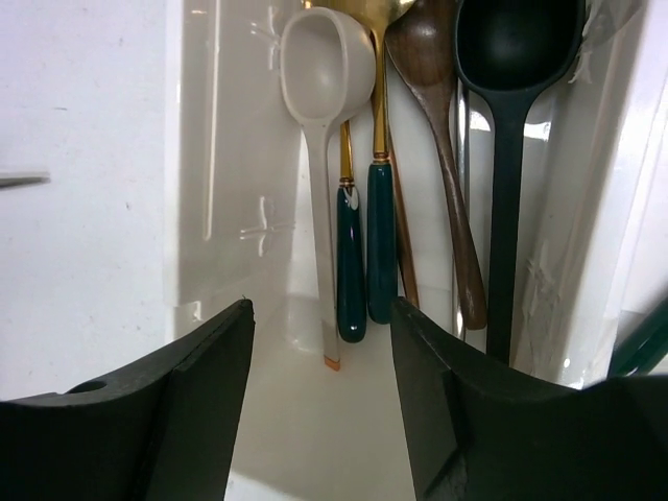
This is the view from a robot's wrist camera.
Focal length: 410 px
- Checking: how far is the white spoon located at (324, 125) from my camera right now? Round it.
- 18 centimetres
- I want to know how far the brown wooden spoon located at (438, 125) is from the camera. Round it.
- 18 centimetres
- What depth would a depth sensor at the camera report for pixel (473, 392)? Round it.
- 6 centimetres
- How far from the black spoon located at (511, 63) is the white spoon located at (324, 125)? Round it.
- 8 centimetres
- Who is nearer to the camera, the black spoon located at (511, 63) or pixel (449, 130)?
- the black spoon located at (511, 63)
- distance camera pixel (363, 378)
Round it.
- 23 centimetres
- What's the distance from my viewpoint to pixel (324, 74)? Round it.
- 18 centimetres
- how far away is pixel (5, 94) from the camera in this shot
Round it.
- 29 centimetres
